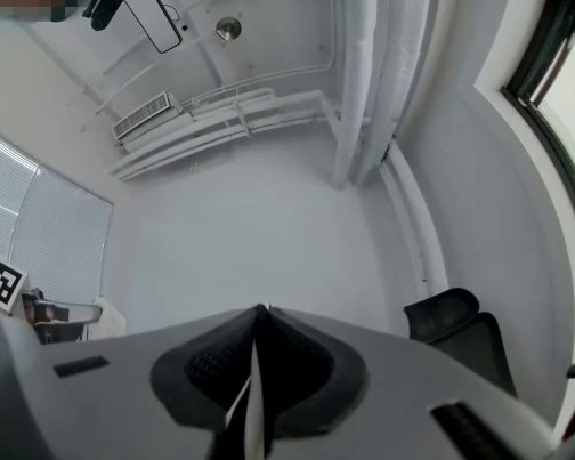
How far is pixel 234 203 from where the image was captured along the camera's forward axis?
175.5cm

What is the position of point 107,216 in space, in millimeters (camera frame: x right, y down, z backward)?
(-2460, -167, -1620)

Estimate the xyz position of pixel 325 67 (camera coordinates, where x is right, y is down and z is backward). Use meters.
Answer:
(0.469, -1.700, -1.413)

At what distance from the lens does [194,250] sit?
163.3 centimetres

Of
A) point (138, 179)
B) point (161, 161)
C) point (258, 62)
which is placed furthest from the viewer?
point (138, 179)

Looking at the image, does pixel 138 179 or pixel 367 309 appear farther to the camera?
pixel 138 179

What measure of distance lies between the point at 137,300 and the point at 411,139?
309.3cm

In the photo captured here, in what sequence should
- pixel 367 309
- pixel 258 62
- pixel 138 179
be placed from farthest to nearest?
pixel 138 179, pixel 258 62, pixel 367 309

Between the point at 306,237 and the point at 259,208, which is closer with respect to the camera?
the point at 306,237

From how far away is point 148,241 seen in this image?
68.58 inches

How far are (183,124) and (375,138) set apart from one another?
1.894 meters

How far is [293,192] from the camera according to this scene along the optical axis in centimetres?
171.2

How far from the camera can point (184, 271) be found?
5.146ft

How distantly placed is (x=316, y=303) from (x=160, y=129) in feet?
7.950

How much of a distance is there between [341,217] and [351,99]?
39.05 inches

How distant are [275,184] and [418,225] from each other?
1.314 meters

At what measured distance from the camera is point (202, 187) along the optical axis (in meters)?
1.894

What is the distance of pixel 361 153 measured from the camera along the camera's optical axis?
134.8cm

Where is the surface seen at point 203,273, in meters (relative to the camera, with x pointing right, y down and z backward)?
(-0.813, 0.437, -1.543)

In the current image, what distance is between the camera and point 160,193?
6.479ft

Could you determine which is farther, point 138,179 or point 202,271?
point 138,179

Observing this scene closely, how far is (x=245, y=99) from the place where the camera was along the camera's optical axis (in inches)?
60.50

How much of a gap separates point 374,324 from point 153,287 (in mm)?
2218
